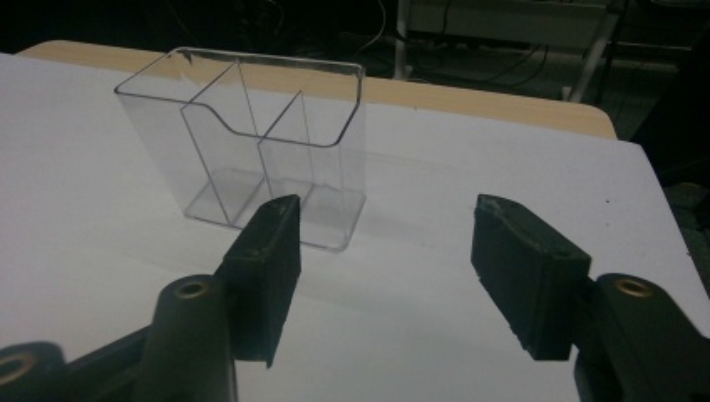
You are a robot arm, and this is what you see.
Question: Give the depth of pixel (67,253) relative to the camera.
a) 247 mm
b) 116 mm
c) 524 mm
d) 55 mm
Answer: a)

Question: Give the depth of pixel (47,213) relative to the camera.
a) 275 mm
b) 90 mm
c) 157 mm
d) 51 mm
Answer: a)

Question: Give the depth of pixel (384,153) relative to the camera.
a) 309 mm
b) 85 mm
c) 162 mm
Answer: a)

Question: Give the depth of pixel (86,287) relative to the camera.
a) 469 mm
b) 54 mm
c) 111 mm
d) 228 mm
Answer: d)

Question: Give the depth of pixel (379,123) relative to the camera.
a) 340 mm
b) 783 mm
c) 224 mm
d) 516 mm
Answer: a)

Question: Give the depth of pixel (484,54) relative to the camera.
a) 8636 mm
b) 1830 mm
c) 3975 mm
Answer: b)

